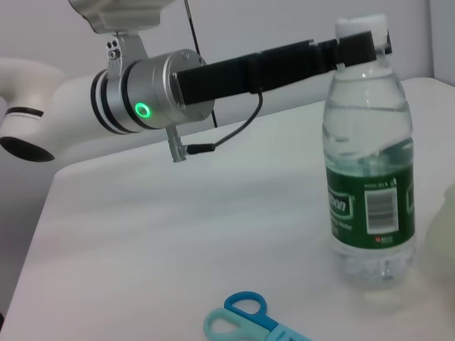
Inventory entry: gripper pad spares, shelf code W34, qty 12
Prompt: Would a ruler show the bottle near [371, 191] as wider than 1 inch? Yes or no?
Response: yes

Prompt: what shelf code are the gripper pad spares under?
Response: W34

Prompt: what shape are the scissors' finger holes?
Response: They're rounded loops.

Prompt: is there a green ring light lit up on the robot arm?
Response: Yes, a green ring is glowing on the arm.

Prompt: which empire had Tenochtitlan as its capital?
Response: The Aztec Empire

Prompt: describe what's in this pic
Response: A white and silver robot arm with a black gripper is at the neck of a clear water bottle with a green label, on a white table with blue scissors in the foreground.

